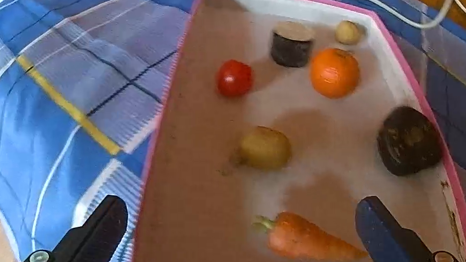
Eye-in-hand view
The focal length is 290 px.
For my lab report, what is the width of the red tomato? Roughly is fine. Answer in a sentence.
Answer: The red tomato has a width of 1 inch.
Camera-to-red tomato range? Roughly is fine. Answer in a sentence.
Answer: In camera coordinates, the red tomato has a depth of 7 inches.
